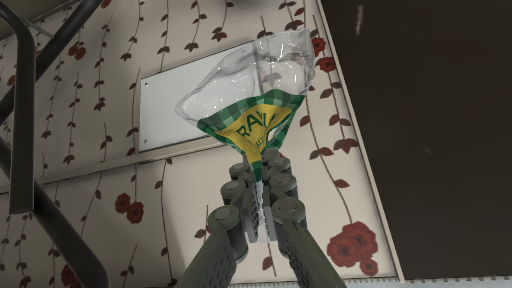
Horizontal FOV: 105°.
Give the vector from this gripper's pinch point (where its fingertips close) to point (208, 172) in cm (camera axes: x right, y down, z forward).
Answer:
(-8.0, 2.4, 16.7)

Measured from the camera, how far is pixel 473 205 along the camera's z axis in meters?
0.211

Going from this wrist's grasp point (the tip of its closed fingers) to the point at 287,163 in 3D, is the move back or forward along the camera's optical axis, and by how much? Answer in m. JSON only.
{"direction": "back", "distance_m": 0.020}

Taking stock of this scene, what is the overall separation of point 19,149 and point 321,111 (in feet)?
1.439

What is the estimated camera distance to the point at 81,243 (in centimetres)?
25.8

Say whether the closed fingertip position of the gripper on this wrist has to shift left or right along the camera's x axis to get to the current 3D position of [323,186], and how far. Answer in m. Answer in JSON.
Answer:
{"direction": "right", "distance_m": 0.084}

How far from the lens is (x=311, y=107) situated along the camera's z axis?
0.292m

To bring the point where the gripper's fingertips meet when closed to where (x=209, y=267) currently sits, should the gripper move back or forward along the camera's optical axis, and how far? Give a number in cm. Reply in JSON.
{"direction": "back", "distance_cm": 7.7}

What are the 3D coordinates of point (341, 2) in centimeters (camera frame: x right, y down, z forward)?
(13.3, -22.0, 31.0)

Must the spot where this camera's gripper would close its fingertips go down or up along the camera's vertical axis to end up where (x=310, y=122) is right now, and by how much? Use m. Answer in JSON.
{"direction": "up", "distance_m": 0.052}

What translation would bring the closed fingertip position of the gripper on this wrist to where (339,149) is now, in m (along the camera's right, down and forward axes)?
(0.108, -0.014, 0.120)

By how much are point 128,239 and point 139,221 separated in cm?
3.3

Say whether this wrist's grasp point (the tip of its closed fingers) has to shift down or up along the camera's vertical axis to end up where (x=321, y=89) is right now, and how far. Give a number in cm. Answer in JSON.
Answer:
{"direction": "up", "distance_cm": 10.2}

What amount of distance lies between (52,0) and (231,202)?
0.805 metres

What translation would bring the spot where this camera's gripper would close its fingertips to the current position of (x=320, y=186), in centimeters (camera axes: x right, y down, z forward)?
(8.1, 3.5, 11.6)

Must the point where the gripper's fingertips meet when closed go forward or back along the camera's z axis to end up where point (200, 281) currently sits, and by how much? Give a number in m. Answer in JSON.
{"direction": "back", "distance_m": 0.083}

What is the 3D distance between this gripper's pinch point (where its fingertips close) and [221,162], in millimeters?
175

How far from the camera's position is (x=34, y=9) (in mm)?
552

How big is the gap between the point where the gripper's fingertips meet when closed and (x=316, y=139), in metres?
0.157

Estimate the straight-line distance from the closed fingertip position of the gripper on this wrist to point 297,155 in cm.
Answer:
14.5
